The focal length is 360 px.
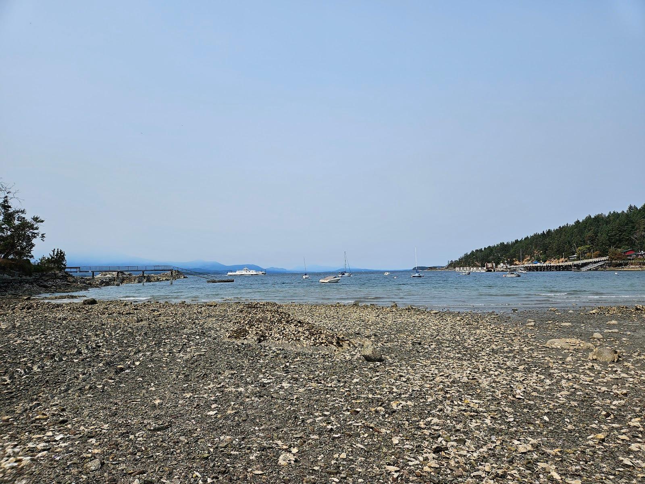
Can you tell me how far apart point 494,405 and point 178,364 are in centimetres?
988

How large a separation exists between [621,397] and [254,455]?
31.1ft

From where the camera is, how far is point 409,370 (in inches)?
474

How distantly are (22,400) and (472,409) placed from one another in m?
11.3

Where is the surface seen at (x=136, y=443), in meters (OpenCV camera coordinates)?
(-3.67, 3.98, 7.14)

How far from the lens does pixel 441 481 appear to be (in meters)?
5.95

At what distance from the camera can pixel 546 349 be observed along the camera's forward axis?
1545cm

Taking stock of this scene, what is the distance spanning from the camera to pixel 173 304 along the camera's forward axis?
3766cm

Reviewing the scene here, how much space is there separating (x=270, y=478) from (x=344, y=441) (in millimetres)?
1760

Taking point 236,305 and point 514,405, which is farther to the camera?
point 236,305

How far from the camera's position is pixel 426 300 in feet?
145

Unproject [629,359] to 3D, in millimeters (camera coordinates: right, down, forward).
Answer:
(11454, 4364, 13508)

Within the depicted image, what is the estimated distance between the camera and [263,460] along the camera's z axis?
6582 mm

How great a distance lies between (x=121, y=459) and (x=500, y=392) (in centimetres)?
910

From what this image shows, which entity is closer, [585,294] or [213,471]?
[213,471]

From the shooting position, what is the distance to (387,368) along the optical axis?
12352 millimetres

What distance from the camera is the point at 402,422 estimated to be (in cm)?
804

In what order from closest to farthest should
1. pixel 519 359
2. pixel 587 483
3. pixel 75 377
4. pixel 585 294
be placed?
1. pixel 587 483
2. pixel 75 377
3. pixel 519 359
4. pixel 585 294

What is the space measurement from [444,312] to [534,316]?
21.2 ft

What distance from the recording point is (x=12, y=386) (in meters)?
10.1

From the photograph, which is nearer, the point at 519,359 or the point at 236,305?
the point at 519,359

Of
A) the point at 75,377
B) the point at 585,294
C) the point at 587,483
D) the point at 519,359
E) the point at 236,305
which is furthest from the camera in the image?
the point at 585,294

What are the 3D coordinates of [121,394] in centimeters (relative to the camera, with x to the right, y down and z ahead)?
(-548, 416, 990)
